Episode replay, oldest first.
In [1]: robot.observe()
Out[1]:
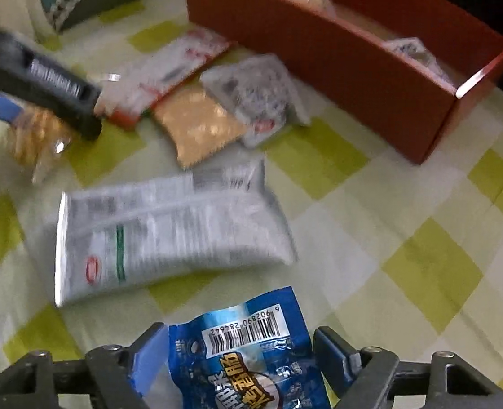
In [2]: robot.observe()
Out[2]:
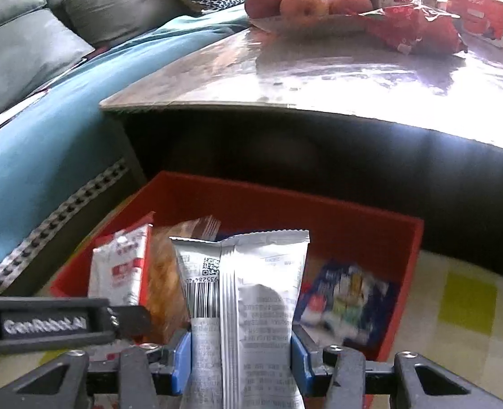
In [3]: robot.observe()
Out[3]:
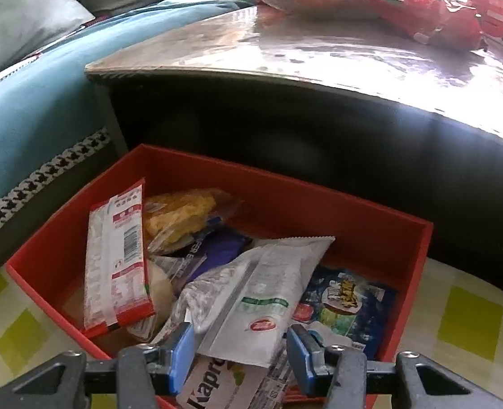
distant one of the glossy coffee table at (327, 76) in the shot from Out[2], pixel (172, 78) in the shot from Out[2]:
pixel (172, 78) in the shot from Out[2]
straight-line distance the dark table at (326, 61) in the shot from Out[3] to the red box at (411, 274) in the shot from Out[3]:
18.5 cm
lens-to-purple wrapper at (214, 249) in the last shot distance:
27.9 cm
